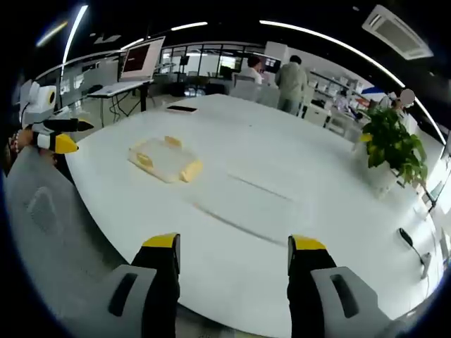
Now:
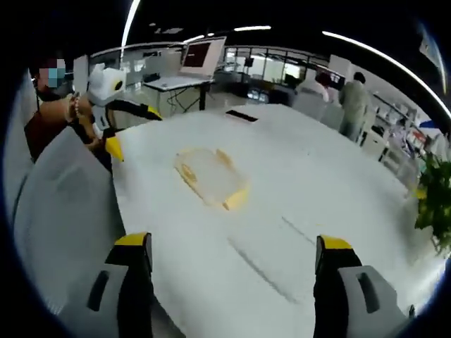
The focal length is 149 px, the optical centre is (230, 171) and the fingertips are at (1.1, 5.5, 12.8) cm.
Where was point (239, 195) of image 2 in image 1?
[193, 168]
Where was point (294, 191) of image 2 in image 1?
[244, 157]
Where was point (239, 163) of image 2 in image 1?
[188, 143]
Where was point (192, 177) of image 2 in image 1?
[148, 164]
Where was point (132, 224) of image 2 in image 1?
[97, 210]
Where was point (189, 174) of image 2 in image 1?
[145, 161]
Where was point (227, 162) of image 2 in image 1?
[177, 145]
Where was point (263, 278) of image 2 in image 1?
[235, 227]
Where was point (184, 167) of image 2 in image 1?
[140, 156]
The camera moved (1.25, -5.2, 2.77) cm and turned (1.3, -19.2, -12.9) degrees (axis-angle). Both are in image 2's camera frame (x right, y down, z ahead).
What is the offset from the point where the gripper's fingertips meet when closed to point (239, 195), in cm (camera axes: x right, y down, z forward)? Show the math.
Match in image 1: (193, 168)
Lens distortion: small
Corrected for the turn = (193, 168) rotated by (-1.3, 19.2, 12.9) degrees = (244, 169)
Parallax in y = 169 - 195 = -26 px
Pixels from centre = 169 - 171 = -2 px
Depth = (focal length * move down - pixels from centre * move ahead) / parallax = (149 * (-5.2) - (-2) * 2.77) / (-26) = (-774.8 - (-5.54)) / (-26) = -769.26 / (-26) = 29.6 cm
Right of the camera = (x - centre x) * depth / focal length = (239 - 230) * 29.6 / 149 = 1.8 cm
Down from the camera = (y - centre y) * depth / focal length = (195 - 171) * 29.6 / 149 = 4.8 cm
From the fingertips = (right, down, depth) - fingertips = (1.8, 4.8, 29.6) - (1.1, 5.5, 12.8) = (0.7, -0.7, 16.8) cm
Would the fingertips close on that exact spot? no
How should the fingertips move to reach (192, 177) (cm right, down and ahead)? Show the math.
Match in image 1: (148, 164)
Lens distortion: too large to triangulate
Estimated depth ~ 28.8 cm
Right of the camera ~ -7.7 cm
Down from the camera ~ 1.3 cm
From the fingertips = (right, down, depth) - fingertips = (-7.7, 1.3, 28.8) - (1.1, 5.5, 12.8) = (-8.8, -4.2, 16.0) cm
Would the fingertips close on that exact spot? no
